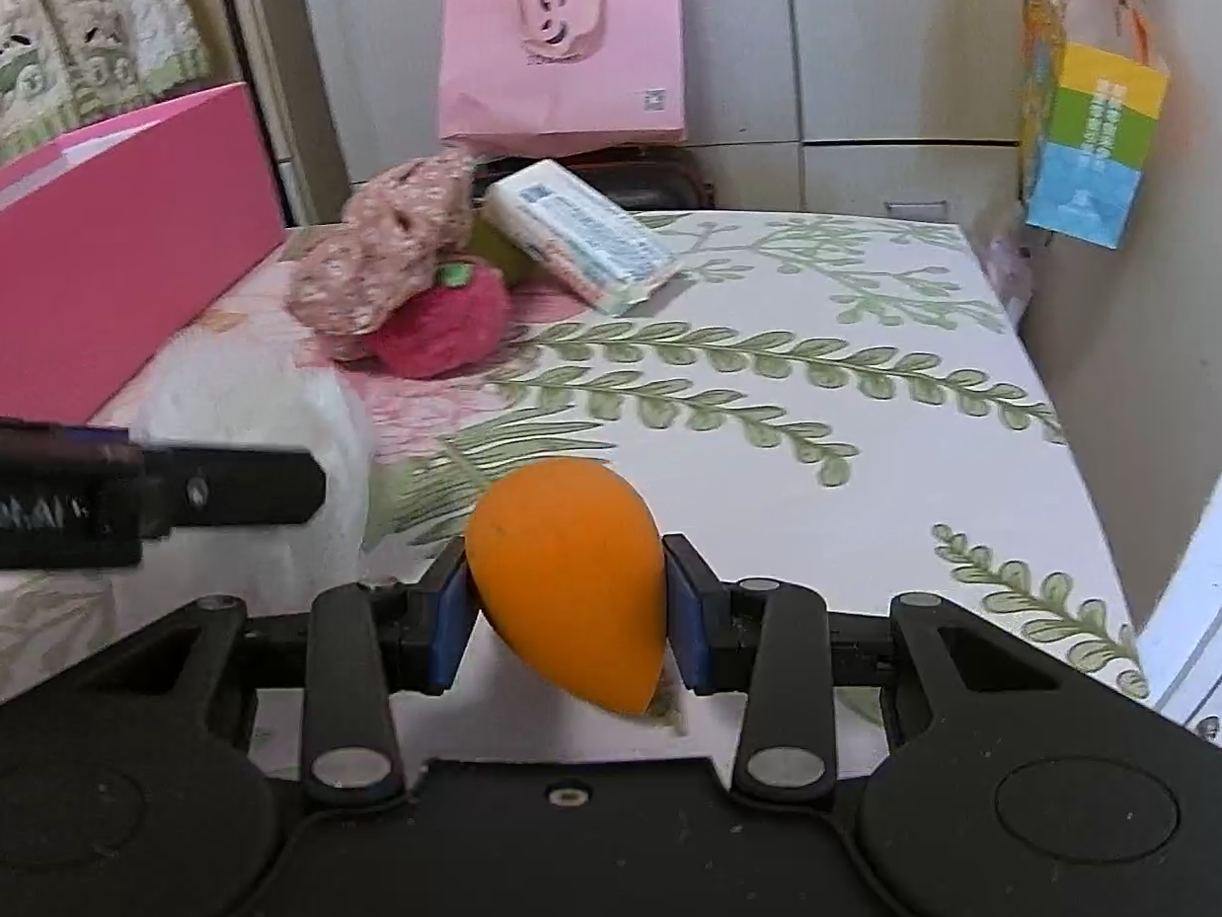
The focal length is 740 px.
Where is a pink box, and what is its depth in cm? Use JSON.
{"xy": [41, 284], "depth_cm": 26.6}
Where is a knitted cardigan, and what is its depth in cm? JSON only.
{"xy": [37, 4], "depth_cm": 78.7}
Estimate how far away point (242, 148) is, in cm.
40.4
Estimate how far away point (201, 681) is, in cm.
6.8
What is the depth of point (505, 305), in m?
0.28
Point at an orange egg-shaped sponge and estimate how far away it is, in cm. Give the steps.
Pixel: (563, 538)
Edges: (561, 457), (569, 691)
Size in the image = sqrt((569 - 561)^2 + (691 - 457)^2) = 234 px
Real size: about 4.3 cm
Depth = focal length * real size / size in the image = 740 * 4.3 / 234 = 13.6 cm
